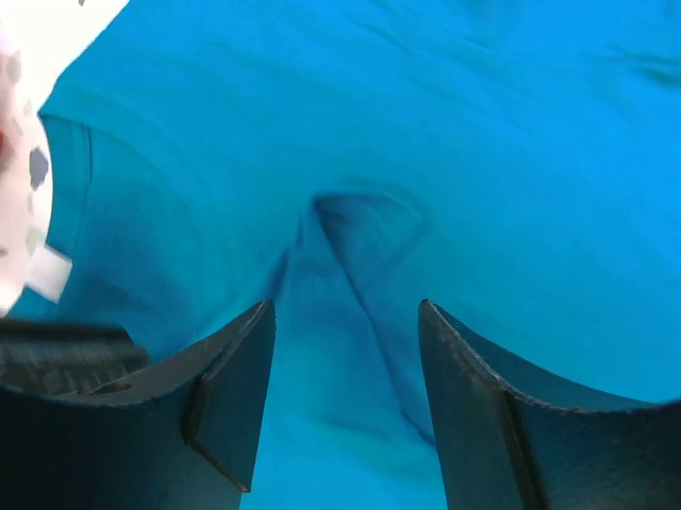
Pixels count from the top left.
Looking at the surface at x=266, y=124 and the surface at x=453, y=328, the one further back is the surface at x=266, y=124.
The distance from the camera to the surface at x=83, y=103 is 20.5 cm.
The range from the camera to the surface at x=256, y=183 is 19.5 cm.
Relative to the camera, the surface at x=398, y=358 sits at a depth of 19.6 cm.
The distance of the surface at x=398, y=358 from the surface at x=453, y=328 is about 8.5 cm.
